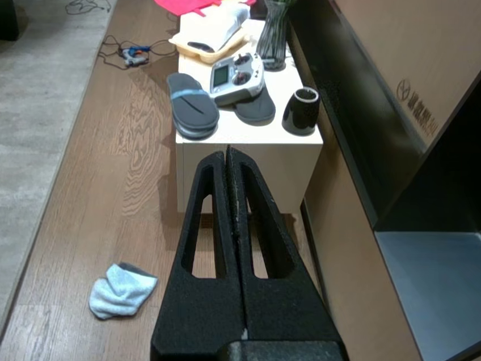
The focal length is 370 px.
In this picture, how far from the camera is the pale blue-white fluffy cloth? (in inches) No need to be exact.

40 inches

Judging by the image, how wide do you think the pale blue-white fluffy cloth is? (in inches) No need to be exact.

7 inches

